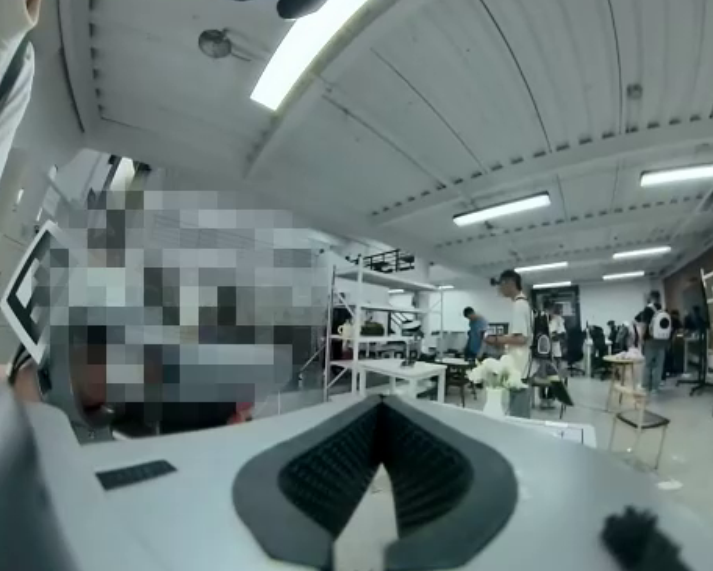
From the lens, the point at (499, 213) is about 246 cm away.
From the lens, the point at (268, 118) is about 187 cm away.
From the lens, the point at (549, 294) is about 497 cm away.
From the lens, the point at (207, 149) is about 229 cm away.
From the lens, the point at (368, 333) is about 344 cm away.
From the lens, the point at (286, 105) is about 166 cm away.
